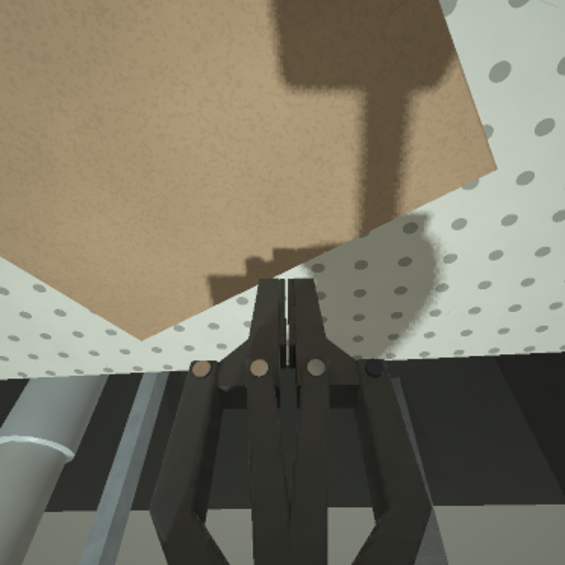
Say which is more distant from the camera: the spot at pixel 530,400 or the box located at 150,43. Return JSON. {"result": "spot at pixel 530,400"}
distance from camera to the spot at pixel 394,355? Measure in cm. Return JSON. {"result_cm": 31.3}
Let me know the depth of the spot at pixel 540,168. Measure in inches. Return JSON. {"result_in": 6.9}
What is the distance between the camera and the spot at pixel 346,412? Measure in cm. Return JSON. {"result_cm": 229.5}
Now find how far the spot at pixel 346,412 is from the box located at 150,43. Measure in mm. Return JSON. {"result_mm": 2410}
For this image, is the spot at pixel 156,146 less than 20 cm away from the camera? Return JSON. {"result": true}
